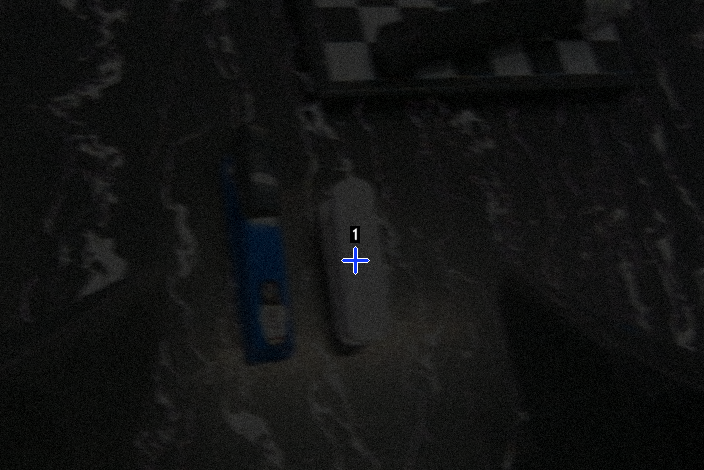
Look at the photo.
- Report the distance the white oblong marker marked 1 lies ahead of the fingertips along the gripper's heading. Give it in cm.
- 12.8 cm.
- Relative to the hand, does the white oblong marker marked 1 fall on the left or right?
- Right.
